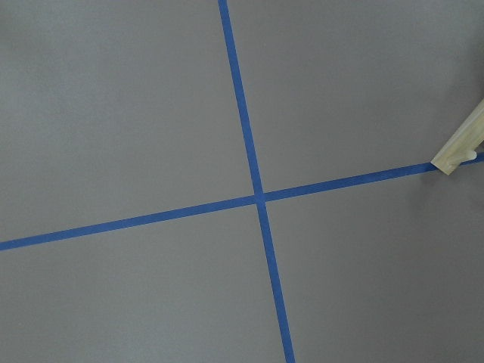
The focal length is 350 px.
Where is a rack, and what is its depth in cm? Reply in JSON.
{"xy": [460, 146], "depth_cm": 35.9}
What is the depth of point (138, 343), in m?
0.41
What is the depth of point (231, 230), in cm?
39.6
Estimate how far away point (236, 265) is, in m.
0.40
